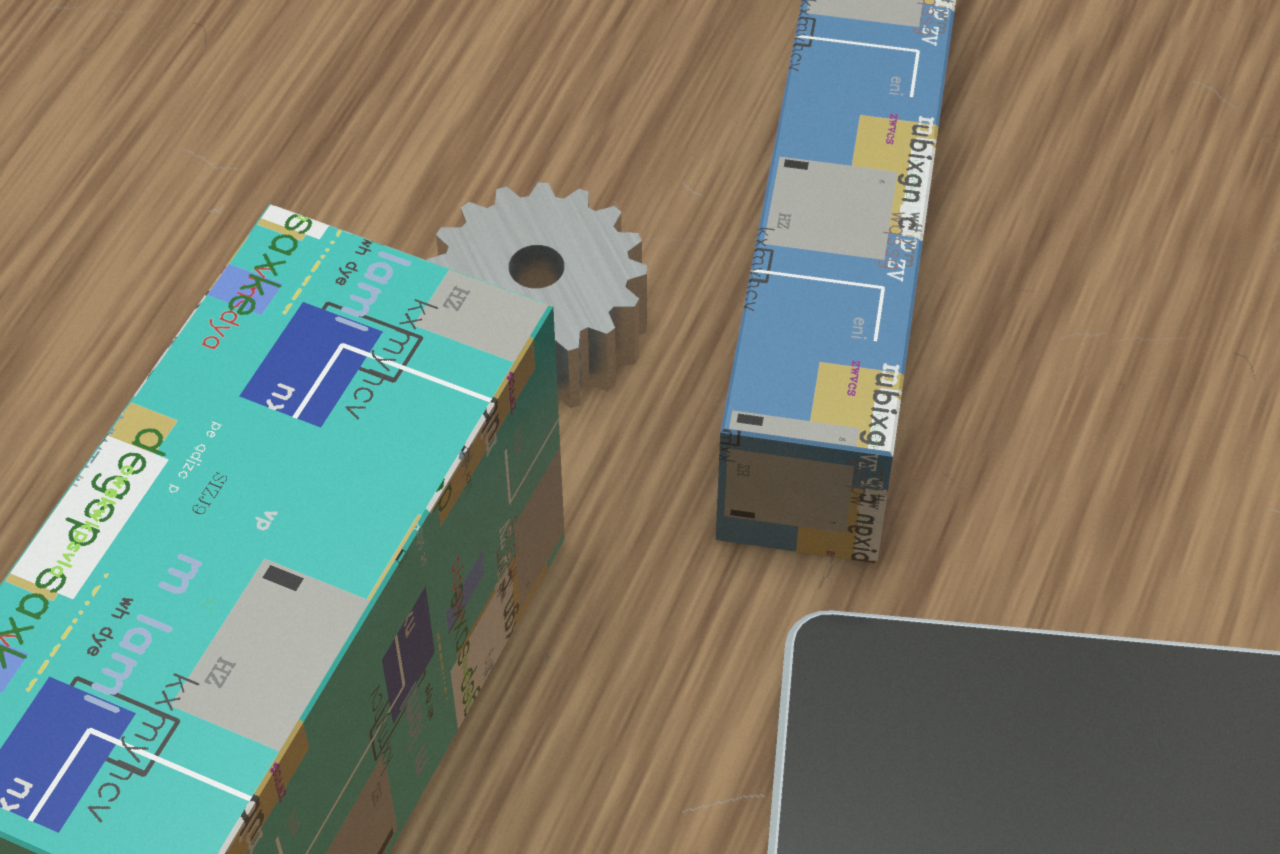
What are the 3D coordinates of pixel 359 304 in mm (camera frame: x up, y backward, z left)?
(26, -512, 59)

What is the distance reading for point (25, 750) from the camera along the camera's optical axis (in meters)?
0.451

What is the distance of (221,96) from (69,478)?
0.129 m

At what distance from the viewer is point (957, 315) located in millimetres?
626

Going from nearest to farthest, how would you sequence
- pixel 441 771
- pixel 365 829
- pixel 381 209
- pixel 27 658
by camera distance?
1. pixel 27 658
2. pixel 365 829
3. pixel 441 771
4. pixel 381 209

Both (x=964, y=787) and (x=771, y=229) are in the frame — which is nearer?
(x=964, y=787)

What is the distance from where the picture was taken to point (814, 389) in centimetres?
55.5

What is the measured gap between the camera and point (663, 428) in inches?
23.85

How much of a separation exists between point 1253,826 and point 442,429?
0.652ft

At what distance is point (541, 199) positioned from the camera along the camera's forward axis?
0.617 metres

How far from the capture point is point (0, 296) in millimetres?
630

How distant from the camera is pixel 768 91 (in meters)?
0.671

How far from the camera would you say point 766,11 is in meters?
0.689

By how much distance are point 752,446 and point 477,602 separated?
72 mm

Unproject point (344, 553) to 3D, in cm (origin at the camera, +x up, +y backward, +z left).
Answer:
(-2.5, -47.6, 5.8)

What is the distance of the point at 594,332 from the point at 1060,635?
133 millimetres

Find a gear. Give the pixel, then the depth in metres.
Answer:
(560, 274), 0.614 metres

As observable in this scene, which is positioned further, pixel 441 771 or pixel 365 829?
pixel 441 771
